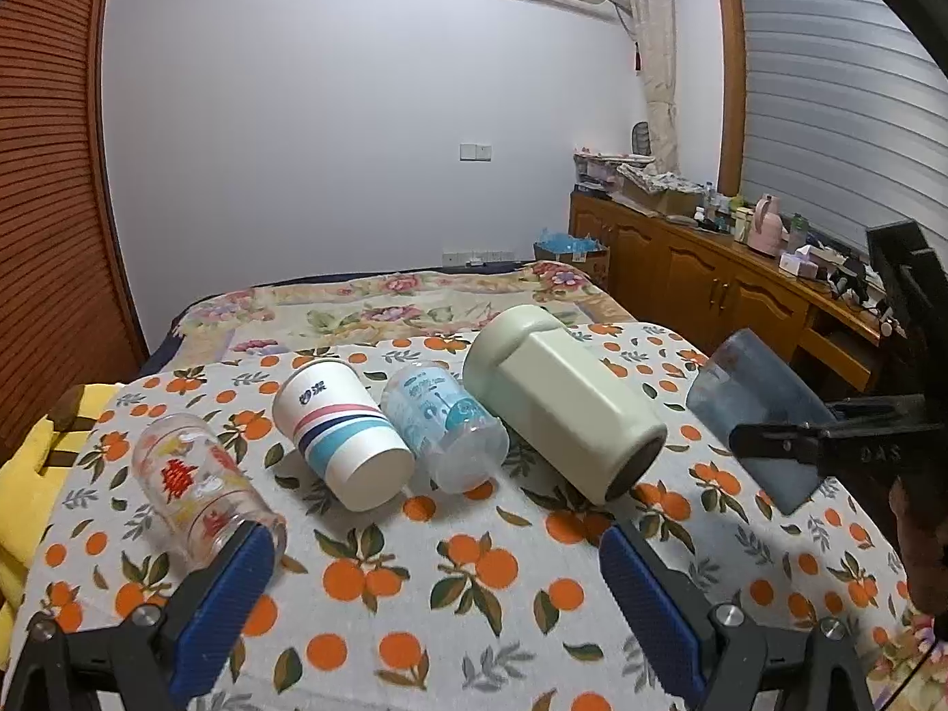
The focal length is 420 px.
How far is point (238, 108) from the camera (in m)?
1.473
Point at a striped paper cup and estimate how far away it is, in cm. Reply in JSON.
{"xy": [326, 412], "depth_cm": 24.9}
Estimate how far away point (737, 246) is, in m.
1.277
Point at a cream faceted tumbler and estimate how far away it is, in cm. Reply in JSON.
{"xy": [595, 427], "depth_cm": 23.5}
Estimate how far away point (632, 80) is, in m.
1.766
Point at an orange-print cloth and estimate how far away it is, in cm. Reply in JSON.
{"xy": [451, 643], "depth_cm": 19.0}
